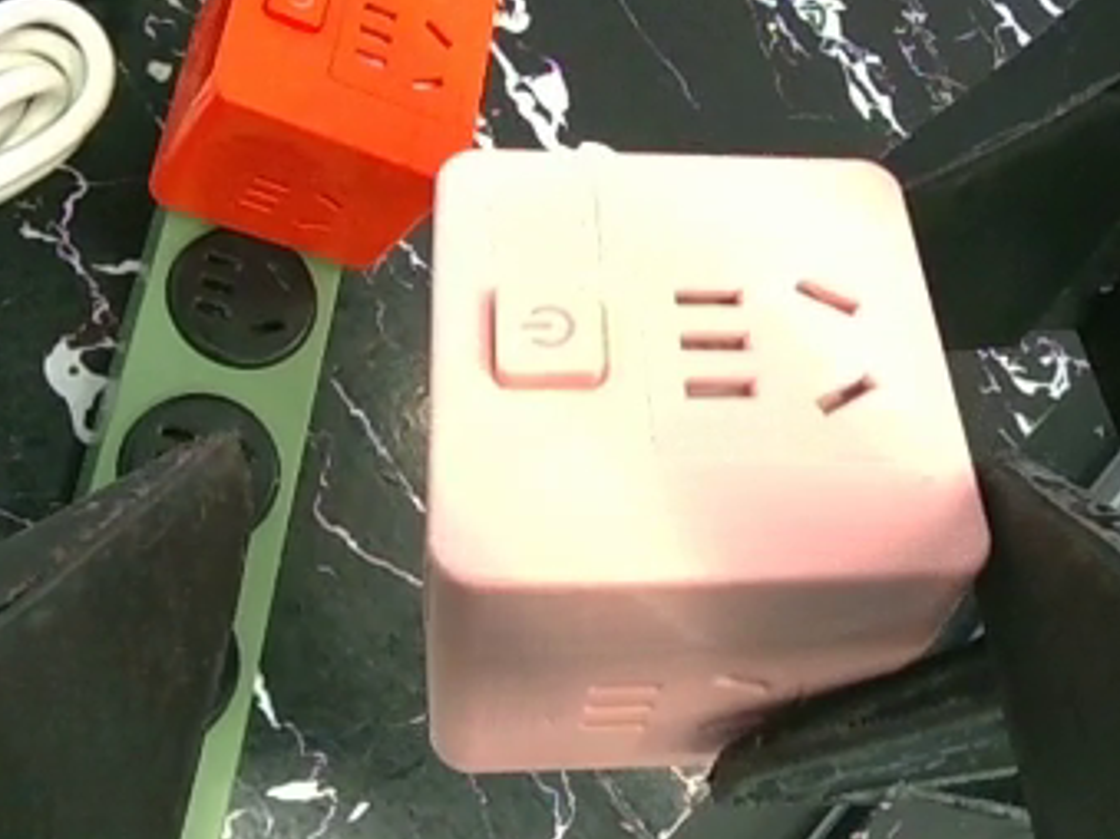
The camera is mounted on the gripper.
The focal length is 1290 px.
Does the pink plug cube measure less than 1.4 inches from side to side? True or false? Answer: False
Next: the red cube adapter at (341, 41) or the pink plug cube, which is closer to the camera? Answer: The pink plug cube
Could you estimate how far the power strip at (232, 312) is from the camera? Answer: About 12.3 inches
